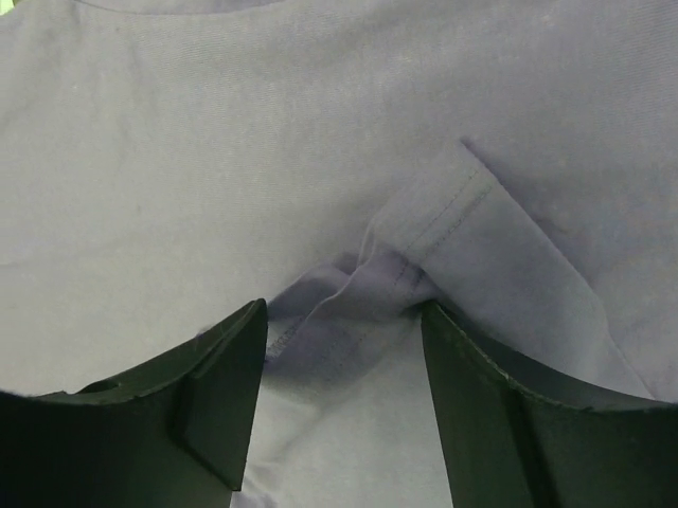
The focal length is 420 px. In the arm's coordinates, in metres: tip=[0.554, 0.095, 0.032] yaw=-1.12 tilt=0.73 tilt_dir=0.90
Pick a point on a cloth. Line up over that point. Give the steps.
Cloth: pixel (206, 148)
Going straight down, the gripper lands at: (345, 308)
Offset right in the picture ≈ -0.063 m
Offset up in the picture ≈ 0.057 m
Picture right, in the arm's axes = (cos(yaw), sin(yaw)) = (cos(-1.12), sin(-1.12)) = (0.436, -0.900)
Picture up, in the arm's axes = (-sin(yaw), cos(yaw)) = (0.900, 0.436)
Move = offset right * picture right + offset up * picture up = -0.063 * (0.436, -0.900) + 0.057 * (0.900, 0.436) = (0.024, 0.082) m
Goal = tip + move = (0.554, 0.095) + (0.024, 0.082) = (0.578, 0.177) m
Distance to move = sqrt(0.024^2 + 0.082^2) = 0.085 m
Lined up before the move (within 0.02 m)? 0.085 >= 0.02, so no
